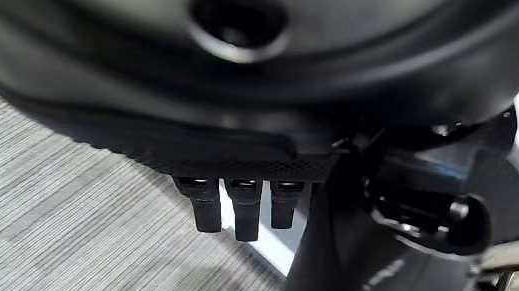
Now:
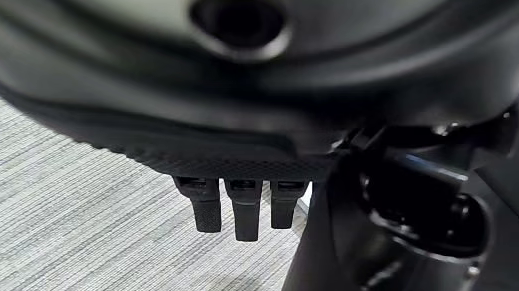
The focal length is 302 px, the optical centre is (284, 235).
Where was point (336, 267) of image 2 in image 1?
on the gripper
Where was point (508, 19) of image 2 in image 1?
on the gripper
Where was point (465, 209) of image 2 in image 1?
on the gripper
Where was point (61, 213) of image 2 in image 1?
out of view
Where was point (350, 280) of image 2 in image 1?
on the gripper
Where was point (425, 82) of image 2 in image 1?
on the gripper
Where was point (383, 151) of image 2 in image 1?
on the gripper
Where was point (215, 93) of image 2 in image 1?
on the gripper
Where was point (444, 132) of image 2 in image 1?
on the gripper
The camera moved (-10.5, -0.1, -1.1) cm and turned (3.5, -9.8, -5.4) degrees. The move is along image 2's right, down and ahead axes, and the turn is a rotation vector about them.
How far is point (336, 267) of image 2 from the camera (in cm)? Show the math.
In image 1: it moves with the camera, so can't triangulate
Estimated depth ≈ 6.1 cm
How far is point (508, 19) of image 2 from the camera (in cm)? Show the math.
In image 1: it moves with the camera, so can't triangulate
Estimated depth ≈ 3.6 cm
